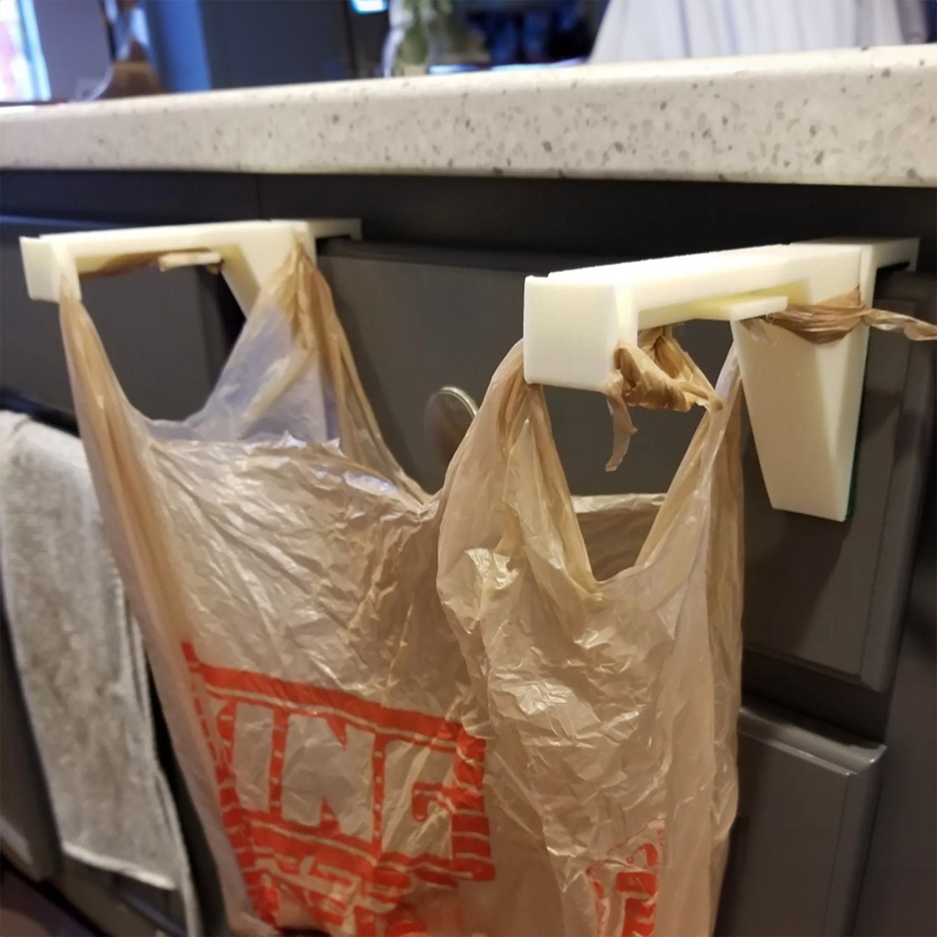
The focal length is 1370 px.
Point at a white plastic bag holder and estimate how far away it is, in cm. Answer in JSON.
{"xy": [768, 362], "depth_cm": 39.4}
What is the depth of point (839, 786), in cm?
43.5
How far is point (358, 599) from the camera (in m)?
0.469
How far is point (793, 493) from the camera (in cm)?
41.6
